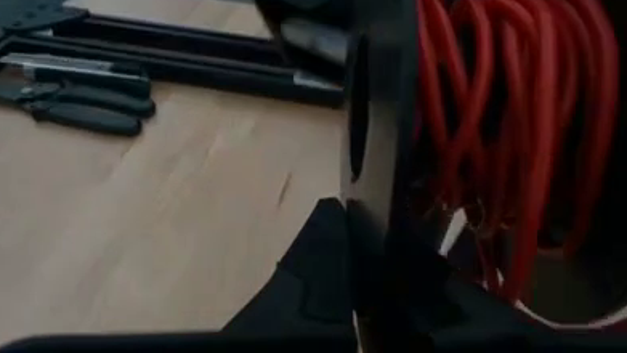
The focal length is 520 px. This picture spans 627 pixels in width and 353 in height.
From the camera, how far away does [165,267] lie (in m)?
0.333

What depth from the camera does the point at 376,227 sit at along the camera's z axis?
3.20 inches

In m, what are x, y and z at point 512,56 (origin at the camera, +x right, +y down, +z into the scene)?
(0.034, -0.020, 0.087)

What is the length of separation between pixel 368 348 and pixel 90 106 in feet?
1.366

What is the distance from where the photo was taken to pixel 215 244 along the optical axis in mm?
348

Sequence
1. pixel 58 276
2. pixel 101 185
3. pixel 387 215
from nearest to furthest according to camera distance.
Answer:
pixel 387 215
pixel 58 276
pixel 101 185

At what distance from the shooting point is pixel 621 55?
0.088m

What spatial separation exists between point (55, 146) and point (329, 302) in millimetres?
403

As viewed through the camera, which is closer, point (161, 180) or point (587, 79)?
point (587, 79)

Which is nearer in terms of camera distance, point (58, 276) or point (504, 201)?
point (504, 201)

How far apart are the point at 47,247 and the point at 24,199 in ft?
0.172

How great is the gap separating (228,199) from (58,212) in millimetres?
117

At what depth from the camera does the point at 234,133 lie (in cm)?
43.2

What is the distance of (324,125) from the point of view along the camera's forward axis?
447mm

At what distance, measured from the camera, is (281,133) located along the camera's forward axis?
435 millimetres

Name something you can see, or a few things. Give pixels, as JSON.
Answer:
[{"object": "black spool", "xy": [377, 53]}, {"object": "red cord", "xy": [501, 85]}]

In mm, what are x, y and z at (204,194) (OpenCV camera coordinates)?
(-80, 13, 380)

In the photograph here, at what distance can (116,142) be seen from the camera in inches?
16.41
